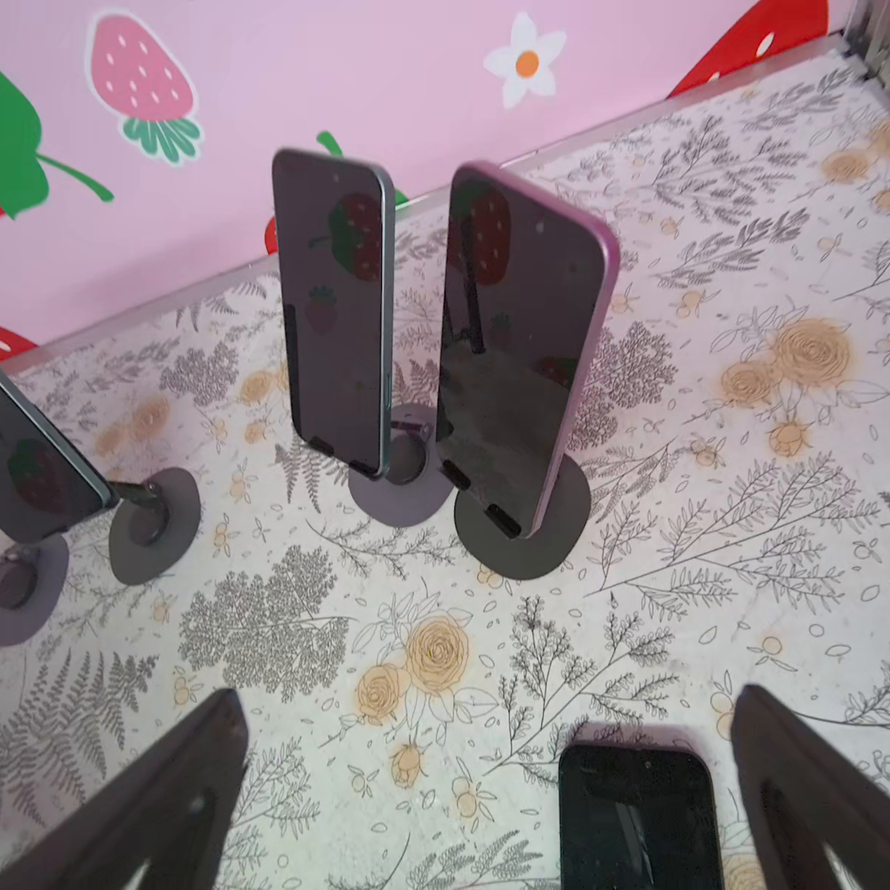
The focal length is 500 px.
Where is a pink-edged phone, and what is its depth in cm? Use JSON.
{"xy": [518, 340], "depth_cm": 18.7}
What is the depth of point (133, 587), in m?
0.371
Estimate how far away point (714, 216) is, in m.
0.356
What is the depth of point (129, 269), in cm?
49.0
